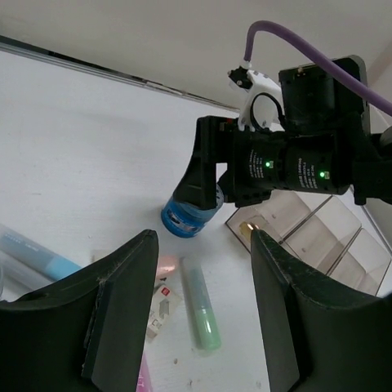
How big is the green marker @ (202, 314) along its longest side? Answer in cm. ~11.5 cm
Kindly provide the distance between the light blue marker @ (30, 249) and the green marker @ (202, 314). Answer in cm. ~20.5 cm
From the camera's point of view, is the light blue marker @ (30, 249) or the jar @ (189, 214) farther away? The jar
